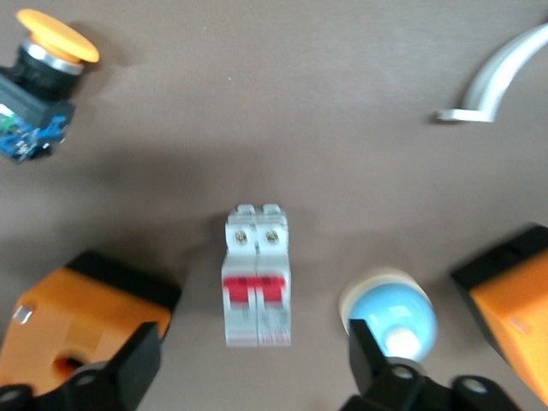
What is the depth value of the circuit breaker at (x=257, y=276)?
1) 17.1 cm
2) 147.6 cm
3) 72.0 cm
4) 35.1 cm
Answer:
1
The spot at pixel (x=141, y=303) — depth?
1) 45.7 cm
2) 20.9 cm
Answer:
2
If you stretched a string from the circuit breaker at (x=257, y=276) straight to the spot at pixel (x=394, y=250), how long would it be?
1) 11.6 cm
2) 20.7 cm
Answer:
1
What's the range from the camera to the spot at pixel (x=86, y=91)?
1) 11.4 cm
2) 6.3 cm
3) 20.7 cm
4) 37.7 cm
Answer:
3
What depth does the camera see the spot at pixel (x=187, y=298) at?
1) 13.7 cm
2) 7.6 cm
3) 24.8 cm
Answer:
3
